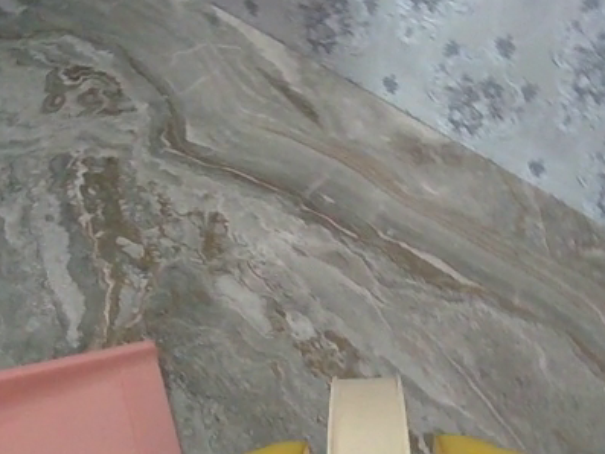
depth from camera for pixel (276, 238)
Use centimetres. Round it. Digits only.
33

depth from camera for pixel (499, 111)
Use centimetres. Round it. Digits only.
38

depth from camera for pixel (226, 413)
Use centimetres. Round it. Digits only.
27

